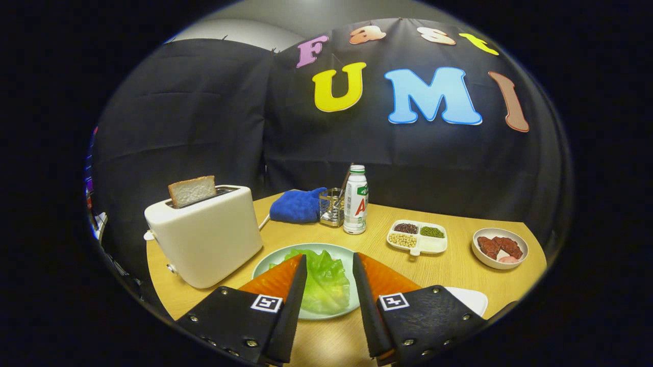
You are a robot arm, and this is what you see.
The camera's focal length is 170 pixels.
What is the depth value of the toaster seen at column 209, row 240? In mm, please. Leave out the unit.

200

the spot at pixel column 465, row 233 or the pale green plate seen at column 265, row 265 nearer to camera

pale green plate seen at column 265, row 265

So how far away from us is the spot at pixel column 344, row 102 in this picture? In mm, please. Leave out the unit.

670

